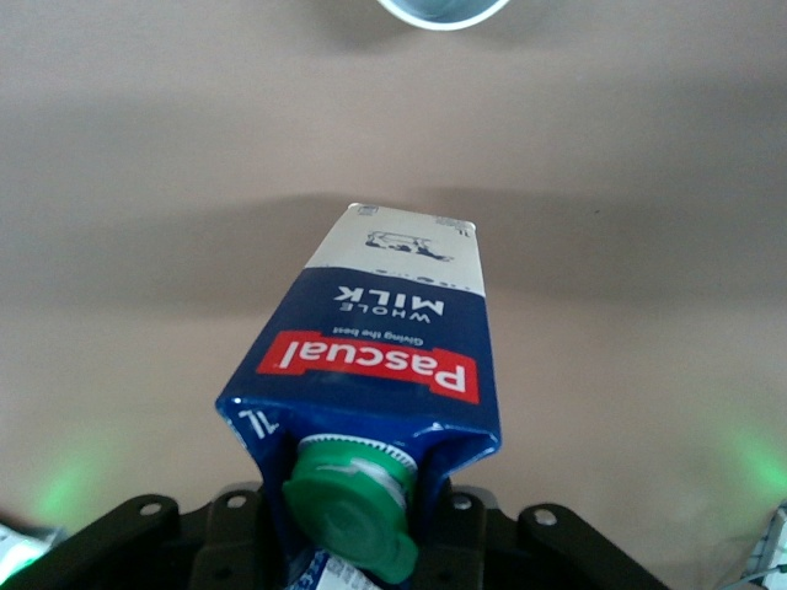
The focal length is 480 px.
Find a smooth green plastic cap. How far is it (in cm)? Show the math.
Location: (348, 491)
Edges: (295, 468), (407, 528)
Span in the image = √((407 − 295)² + (528 − 468)²) = 127 px
Real span ≈ 2.8 cm
Distance from the camera = focal length × real span ÷ span in the image = 480 × 2.8 ÷ 127 = 10.6 cm
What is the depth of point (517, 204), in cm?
36.3
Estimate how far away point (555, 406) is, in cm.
46.8
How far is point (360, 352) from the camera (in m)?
0.121
